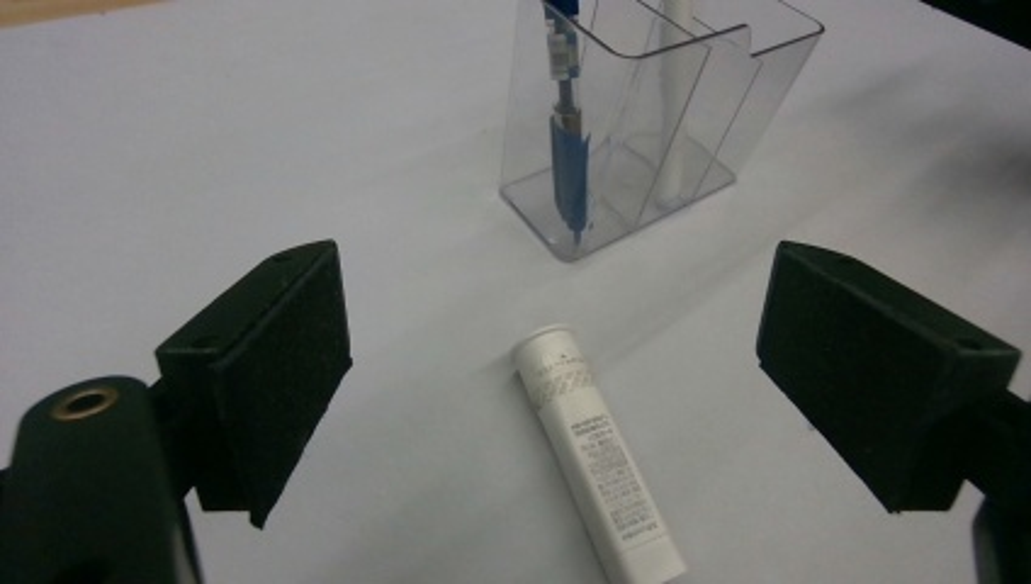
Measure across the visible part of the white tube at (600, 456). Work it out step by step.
True size ≈ 2.2 cm
Opposite edges: (566, 474), (624, 445)
Size in the image = √((624 − 566)² + (474 − 445)²) = 65 px
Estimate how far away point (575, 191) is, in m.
0.22
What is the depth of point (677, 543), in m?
0.18
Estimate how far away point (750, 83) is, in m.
0.22
